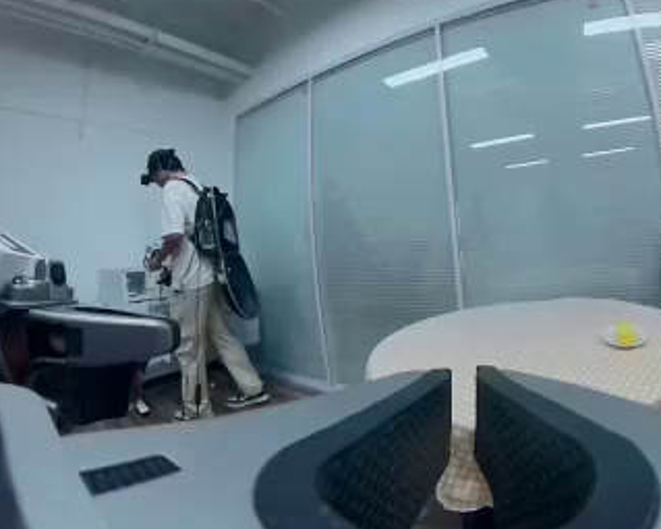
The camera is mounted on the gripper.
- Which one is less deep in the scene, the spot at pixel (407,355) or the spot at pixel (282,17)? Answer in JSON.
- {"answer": "spot at pixel (407,355)"}
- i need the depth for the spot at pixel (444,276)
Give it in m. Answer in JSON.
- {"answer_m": 1.61}
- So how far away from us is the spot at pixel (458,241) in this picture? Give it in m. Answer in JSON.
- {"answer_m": 1.53}
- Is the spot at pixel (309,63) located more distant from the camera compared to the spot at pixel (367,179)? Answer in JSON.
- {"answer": true}
